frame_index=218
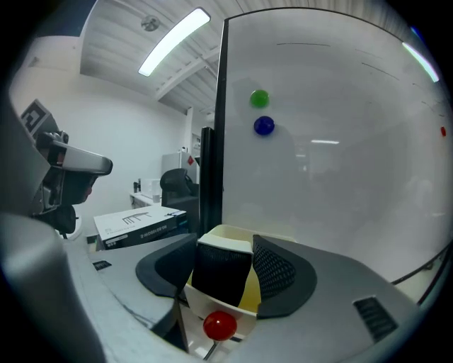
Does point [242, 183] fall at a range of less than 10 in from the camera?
Yes.
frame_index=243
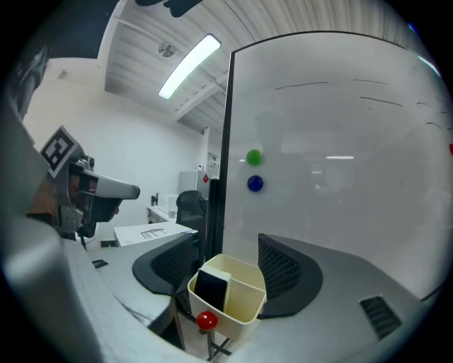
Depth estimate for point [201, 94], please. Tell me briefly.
65.3 in from the camera.
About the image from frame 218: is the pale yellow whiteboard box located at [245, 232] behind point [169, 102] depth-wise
No.
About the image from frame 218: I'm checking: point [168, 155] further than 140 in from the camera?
No.
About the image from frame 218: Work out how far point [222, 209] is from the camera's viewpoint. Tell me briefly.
Close to 7.0 in.
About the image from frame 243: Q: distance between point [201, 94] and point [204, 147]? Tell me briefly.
Approximately 57.6 in.
